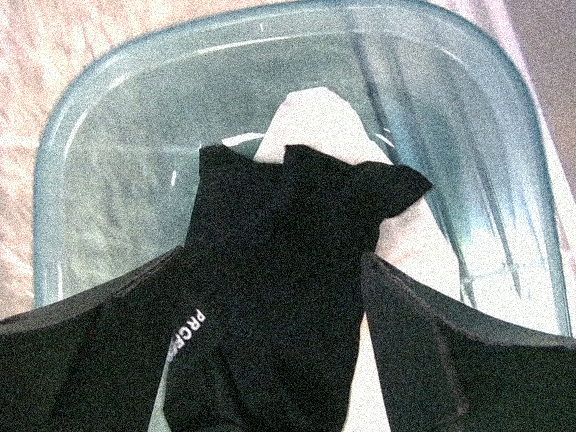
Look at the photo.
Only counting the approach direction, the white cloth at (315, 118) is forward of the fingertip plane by 11.3 centimeters.
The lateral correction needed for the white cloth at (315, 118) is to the right.
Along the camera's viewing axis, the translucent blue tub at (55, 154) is 18.9 centimeters out.
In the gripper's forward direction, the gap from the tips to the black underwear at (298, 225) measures 5.0 centimeters.
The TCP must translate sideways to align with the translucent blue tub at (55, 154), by 12.0 centimeters to the left.
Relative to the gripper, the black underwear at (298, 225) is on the right.
